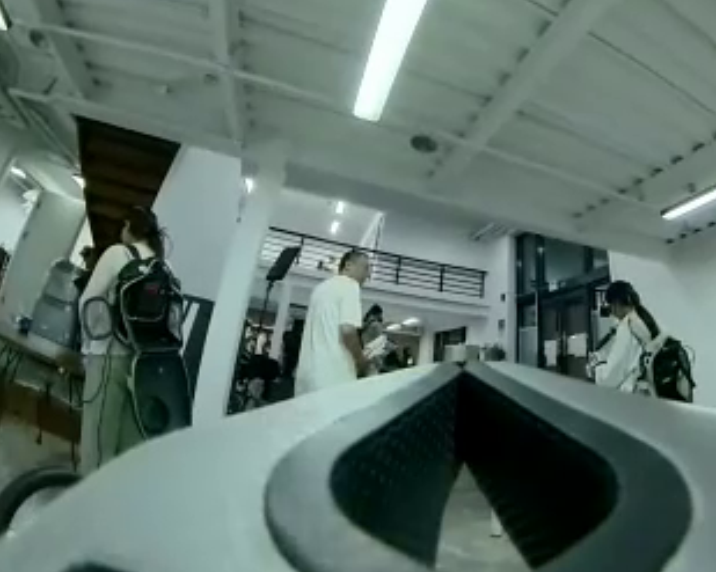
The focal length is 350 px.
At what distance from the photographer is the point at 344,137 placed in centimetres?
300.8

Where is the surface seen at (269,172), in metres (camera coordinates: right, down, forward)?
(-0.822, -0.984, 3.097)

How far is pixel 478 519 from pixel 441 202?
2.772 metres

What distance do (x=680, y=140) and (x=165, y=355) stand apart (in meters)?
3.778

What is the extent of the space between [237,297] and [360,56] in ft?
6.618

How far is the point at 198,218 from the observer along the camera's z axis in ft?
10.881

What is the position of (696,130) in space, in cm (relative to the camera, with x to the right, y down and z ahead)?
(265.8, -112.1, 174.9)

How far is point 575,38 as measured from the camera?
1284mm

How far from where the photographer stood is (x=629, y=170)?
249.3 cm

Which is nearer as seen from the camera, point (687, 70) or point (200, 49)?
point (687, 70)

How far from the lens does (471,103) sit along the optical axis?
221.5cm

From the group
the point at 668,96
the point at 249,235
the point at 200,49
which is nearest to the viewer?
the point at 668,96

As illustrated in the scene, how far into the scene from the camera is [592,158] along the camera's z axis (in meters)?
2.492

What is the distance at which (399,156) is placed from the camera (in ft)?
10.237

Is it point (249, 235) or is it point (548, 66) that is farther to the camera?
point (249, 235)

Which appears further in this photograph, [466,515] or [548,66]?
[466,515]

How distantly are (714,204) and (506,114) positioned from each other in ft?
10.665

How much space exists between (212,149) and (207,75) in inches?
29.95

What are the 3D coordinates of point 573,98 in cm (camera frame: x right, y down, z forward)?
(147.8, -128.5, 188.3)

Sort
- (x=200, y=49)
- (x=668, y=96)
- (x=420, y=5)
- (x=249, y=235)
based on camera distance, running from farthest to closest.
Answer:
(x=249, y=235)
(x=200, y=49)
(x=668, y=96)
(x=420, y=5)

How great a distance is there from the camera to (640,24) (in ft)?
3.789

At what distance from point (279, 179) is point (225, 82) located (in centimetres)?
98.5

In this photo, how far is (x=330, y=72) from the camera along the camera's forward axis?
224.2 cm
